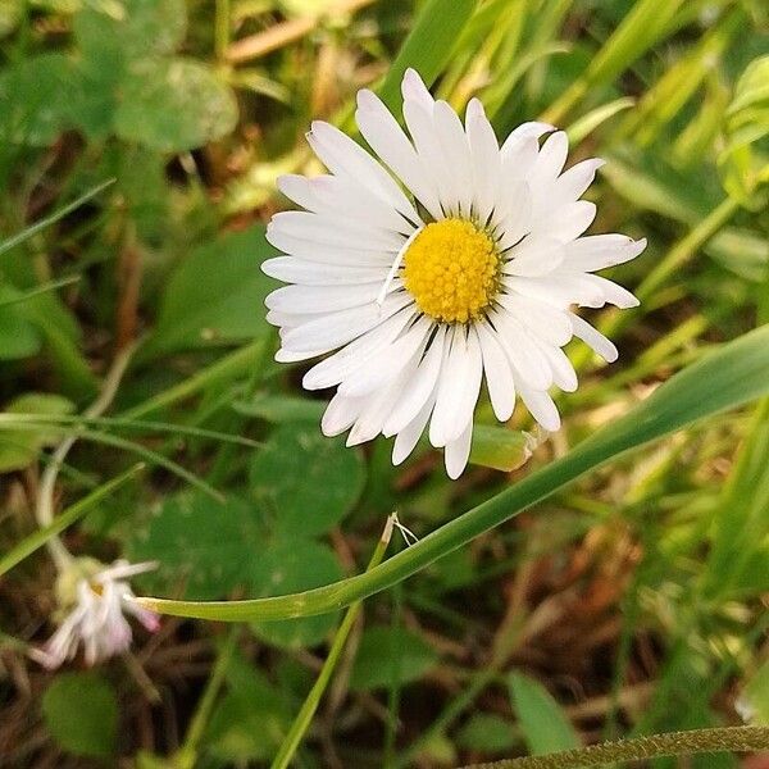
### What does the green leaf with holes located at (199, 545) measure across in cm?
About 1.1 centimeters.

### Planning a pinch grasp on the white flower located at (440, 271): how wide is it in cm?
About 2.5 centimeters.

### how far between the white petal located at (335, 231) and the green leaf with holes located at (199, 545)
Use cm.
About 3.3 centimeters.

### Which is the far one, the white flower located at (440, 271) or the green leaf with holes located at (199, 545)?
The green leaf with holes.

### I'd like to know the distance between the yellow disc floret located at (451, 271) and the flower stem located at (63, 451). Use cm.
About 4.0 centimeters.

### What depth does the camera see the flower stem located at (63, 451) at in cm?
About 13.6 centimeters.

